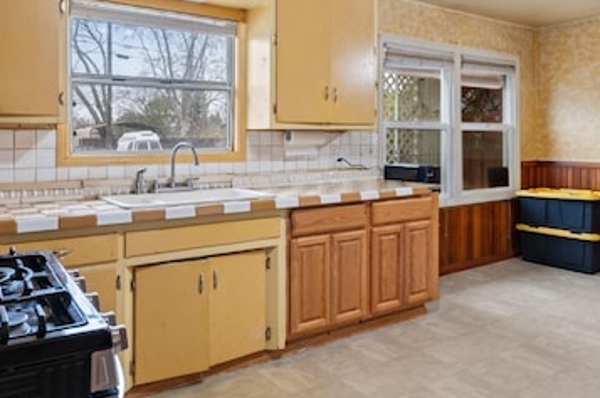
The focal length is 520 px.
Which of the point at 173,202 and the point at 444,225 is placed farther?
the point at 444,225

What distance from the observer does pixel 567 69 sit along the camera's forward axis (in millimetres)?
5141

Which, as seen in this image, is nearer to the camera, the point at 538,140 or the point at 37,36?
the point at 37,36

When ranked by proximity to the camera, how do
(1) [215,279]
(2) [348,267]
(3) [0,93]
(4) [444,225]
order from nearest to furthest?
(3) [0,93], (1) [215,279], (2) [348,267], (4) [444,225]

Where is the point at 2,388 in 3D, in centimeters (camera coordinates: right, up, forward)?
(-48, -31, 88)

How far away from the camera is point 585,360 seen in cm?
294

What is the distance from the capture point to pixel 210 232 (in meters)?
2.59

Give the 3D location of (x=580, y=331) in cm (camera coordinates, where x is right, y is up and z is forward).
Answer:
(173, -80, 335)

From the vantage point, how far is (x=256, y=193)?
2.95 m

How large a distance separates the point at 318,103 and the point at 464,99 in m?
2.13

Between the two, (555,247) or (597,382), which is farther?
(555,247)

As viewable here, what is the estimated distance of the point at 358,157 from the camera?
404 cm

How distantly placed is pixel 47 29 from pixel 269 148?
1585 mm

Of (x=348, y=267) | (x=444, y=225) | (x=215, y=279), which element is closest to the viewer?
(x=215, y=279)

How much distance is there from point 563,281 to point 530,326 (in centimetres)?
128

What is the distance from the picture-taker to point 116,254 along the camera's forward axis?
2308 mm

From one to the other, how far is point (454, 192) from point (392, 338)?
1957mm

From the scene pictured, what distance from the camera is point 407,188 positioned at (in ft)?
11.2

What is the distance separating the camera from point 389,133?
4.37m

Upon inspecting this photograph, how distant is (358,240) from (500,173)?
269cm

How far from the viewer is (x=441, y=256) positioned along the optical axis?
4.67 meters

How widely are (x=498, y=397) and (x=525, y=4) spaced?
131 inches

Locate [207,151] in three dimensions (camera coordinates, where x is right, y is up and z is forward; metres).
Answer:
(-0.57, 0.30, 3.22)
